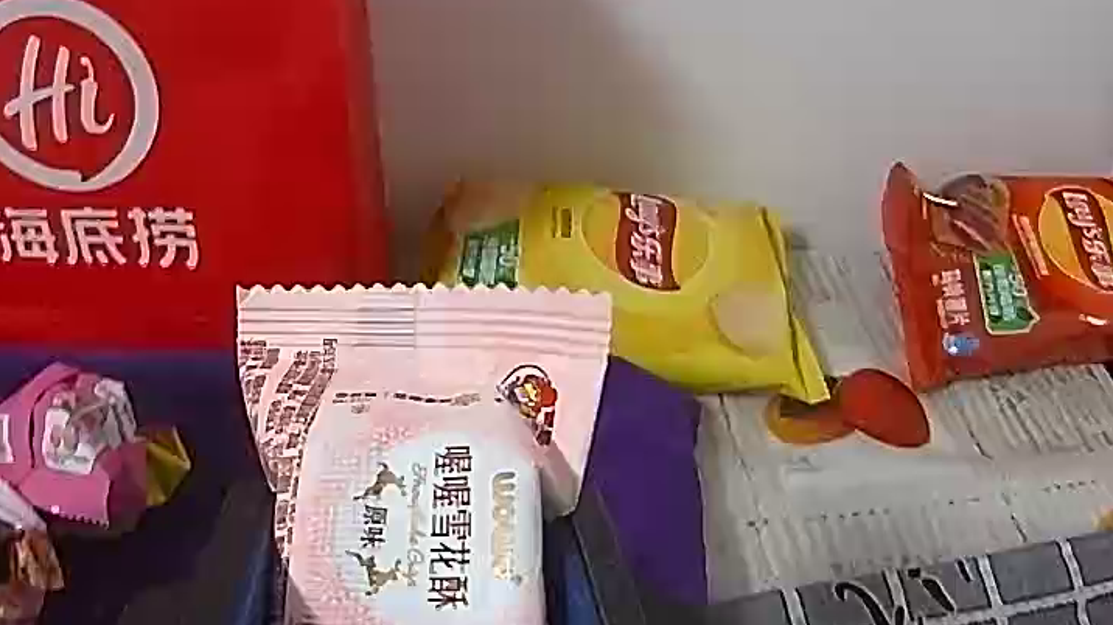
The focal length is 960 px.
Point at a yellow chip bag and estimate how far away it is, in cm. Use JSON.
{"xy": [701, 310], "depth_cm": 40.6}
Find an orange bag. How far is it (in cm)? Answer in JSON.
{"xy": [1029, 268], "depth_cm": 41.0}
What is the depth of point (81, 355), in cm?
39.8
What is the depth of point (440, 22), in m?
0.44
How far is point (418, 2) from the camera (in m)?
0.44
